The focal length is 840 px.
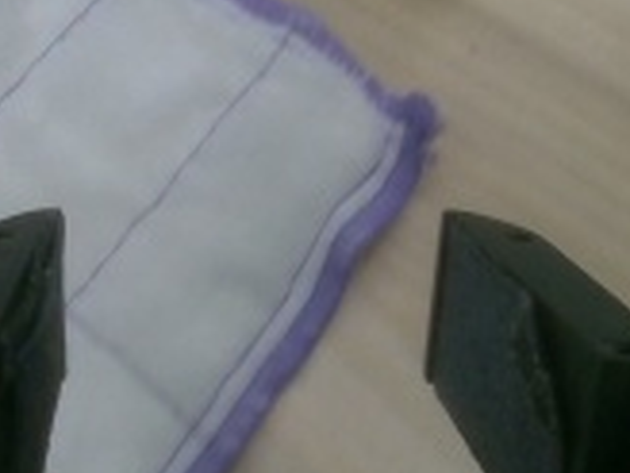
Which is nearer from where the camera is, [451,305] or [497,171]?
[451,305]

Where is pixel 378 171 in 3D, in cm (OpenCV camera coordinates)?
(1.3, -1.5, 19.1)

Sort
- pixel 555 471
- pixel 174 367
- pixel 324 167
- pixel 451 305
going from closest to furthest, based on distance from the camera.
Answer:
pixel 555 471 < pixel 451 305 < pixel 174 367 < pixel 324 167

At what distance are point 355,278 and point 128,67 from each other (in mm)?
73

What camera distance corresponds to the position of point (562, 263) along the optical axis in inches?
3.60

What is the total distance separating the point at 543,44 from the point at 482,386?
138 millimetres

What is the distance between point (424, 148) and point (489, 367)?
10.9 centimetres

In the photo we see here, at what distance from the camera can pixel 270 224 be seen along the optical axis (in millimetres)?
182

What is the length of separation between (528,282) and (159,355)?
9.8 cm

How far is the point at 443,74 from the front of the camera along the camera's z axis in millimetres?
203

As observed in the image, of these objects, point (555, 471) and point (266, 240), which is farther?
point (266, 240)

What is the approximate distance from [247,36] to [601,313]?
0.455ft

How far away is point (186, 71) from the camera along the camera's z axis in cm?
19.6

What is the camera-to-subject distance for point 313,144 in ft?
0.629

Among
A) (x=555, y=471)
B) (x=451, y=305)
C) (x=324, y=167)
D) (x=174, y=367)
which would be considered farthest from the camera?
(x=324, y=167)

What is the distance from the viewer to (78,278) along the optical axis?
0.171m

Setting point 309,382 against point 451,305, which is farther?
point 309,382

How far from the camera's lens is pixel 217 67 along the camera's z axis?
0.197 meters

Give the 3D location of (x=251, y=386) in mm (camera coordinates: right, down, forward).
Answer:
(-13, 30, 167)

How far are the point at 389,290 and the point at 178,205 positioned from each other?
48mm

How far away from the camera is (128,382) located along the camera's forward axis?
0.163m

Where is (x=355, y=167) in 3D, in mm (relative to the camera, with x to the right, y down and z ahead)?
(8, -16, 190)

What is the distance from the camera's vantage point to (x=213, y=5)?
20.4 cm
